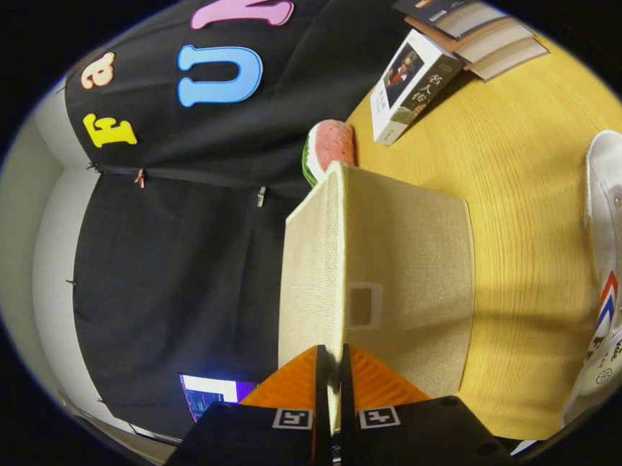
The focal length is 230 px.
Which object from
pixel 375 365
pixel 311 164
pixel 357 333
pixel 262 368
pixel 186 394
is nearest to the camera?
pixel 375 365

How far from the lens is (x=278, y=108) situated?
0.684 m

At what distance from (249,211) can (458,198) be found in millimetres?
946

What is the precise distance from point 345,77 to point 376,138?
0.348 meters

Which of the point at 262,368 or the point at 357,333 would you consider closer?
the point at 357,333

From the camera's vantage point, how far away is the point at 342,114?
2.237ft

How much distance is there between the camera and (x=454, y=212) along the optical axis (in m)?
0.216

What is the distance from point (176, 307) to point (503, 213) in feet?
3.873

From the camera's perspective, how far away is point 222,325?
939mm

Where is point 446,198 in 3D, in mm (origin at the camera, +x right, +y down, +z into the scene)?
(142, -45, 218)

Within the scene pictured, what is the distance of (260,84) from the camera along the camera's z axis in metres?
0.591

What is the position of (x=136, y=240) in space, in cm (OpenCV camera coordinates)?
(-86.5, 1.9, 92.9)

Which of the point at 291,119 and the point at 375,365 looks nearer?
the point at 375,365

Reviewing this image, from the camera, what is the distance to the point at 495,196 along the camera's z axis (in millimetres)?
200

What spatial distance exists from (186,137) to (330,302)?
3.228 ft

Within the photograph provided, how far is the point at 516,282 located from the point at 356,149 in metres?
0.521

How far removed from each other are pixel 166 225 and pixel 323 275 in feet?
3.482

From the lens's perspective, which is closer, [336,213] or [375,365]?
[375,365]

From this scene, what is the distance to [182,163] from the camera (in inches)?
37.01

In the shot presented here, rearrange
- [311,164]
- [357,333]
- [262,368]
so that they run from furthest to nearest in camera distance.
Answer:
[262,368] > [311,164] > [357,333]

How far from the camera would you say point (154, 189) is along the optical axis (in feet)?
3.221

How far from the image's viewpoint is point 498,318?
0.170 meters

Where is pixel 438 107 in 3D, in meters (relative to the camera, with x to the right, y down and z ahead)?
(0.197, -0.240, 0.288)
